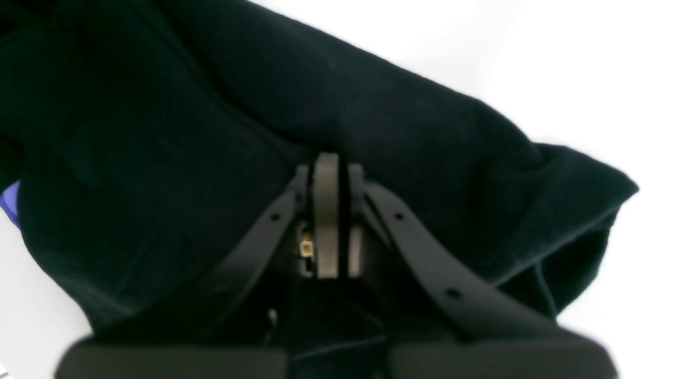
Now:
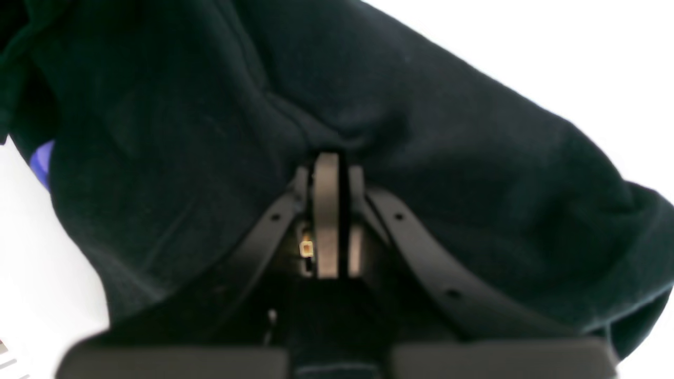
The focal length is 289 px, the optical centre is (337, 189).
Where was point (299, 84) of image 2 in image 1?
[247, 101]
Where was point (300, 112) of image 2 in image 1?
[249, 127]
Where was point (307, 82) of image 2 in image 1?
[254, 100]
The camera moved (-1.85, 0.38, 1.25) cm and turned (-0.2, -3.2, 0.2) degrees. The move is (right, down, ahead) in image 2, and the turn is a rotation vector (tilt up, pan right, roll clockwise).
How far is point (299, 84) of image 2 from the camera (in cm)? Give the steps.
Match in image 1: (247, 101)
Lens distortion: small
Without the rotation = (247, 101) rotated by (0.2, 3.2, -0.2) degrees = (264, 102)
Shift in x = 264 − 299 = -35 px
Pixels from centre = 264 − 337 = -73 px
Depth = (focal length × move right − pixels from centre × move ahead) / shift = (289 × (-1.85) − (-73) × 1.25) / (-35) = (-534.65 − (-91.25)) / (-35) = -443.4 / (-35) = 12.7 cm
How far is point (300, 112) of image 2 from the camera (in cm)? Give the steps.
Match in image 1: (249, 127)
Lens distortion: small
Without the rotation = (249, 127) rotated by (0.2, 3.2, -0.2) degrees = (266, 127)
Shift in x = 266 − 300 = -34 px
Pixels from centre = 266 − 337 = -71 px
Depth = (focal length × move right − pixels from centre × move ahead) / shift = (289 × (-1.85) − (-71) × 1.25) / (-34) = (-534.65 − (-88.75)) / (-34) = -445.9 / (-34) = 13.1 cm
